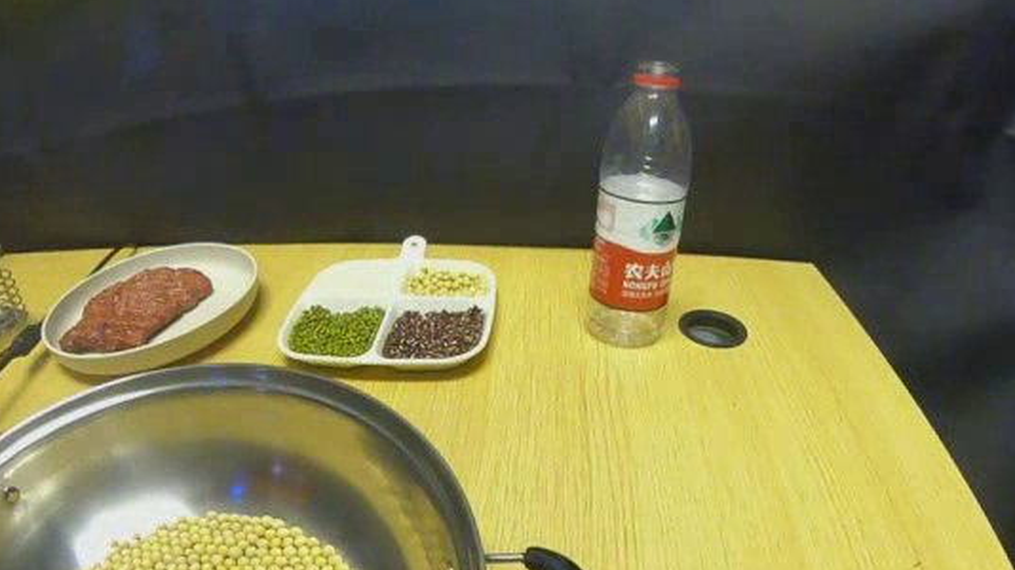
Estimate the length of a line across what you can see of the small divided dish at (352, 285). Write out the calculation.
Real size ≈ 15.9 cm
Opposite edges: (295, 304), (495, 304)
Size in the image = 495 − 295 = 200 px
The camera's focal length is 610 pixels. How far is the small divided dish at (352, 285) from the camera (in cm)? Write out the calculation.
Depth = focal length × real size / size in the image = 610 × 15.9 / 200 = 48.5 cm
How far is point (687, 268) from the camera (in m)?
0.55
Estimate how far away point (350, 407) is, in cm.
26.6
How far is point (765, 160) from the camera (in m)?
0.49
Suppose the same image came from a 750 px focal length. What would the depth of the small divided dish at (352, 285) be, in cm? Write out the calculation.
Depth = focal length × real size / size in the image = 750 × 15.9 / 200 = 59.6 cm
